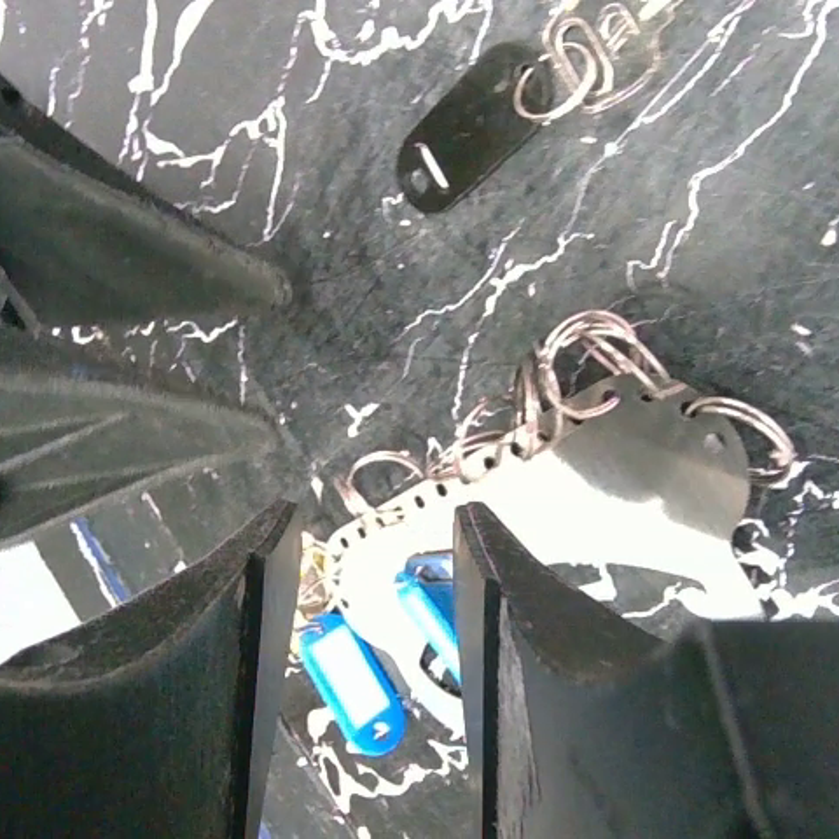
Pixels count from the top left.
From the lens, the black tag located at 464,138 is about 179 millimetres away.
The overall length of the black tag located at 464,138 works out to 46 millimetres.
